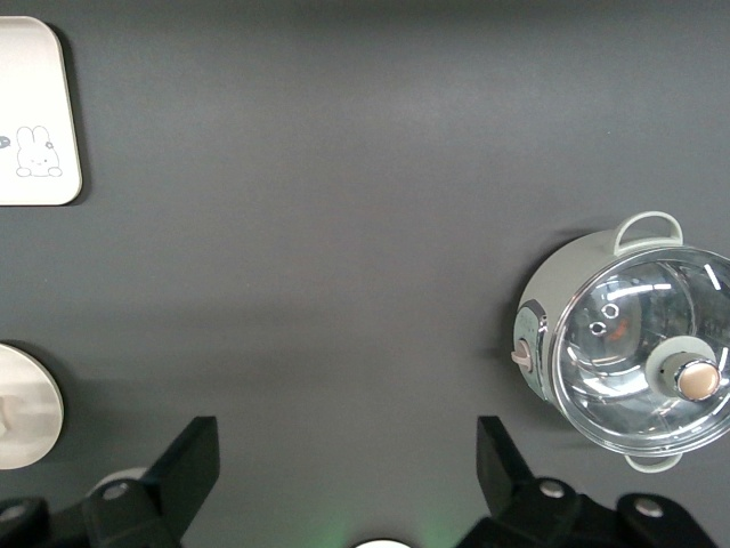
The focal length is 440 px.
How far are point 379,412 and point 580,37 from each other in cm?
54.8

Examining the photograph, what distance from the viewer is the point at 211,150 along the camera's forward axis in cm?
55.5

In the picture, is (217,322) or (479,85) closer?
(479,85)

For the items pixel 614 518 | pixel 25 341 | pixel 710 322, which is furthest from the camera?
pixel 25 341

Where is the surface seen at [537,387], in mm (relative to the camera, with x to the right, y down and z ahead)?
(204, 134, 529)

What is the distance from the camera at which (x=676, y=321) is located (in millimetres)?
523

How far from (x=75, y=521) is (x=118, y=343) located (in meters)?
0.589

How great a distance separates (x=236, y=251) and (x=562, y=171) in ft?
1.420

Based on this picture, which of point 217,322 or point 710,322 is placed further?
point 217,322

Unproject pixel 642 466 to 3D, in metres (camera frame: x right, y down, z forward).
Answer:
(0.335, 0.233, 0.533)

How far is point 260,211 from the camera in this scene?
572 mm

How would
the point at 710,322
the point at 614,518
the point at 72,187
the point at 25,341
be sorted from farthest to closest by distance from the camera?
the point at 25,341 → the point at 72,187 → the point at 710,322 → the point at 614,518

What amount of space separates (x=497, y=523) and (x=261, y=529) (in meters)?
0.717

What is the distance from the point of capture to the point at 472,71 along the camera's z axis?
529mm

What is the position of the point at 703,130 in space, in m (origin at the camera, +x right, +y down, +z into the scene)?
(0.414, -0.179, 0.540)

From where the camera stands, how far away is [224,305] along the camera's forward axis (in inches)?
23.72

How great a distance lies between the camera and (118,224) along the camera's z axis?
579 mm

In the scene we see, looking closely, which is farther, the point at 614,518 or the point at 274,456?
the point at 274,456

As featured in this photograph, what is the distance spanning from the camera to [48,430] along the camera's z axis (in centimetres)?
63.0

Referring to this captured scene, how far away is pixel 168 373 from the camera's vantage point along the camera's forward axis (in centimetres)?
62.7

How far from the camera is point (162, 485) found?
11.5cm

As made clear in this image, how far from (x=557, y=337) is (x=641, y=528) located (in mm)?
406

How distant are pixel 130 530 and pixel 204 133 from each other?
1.768ft
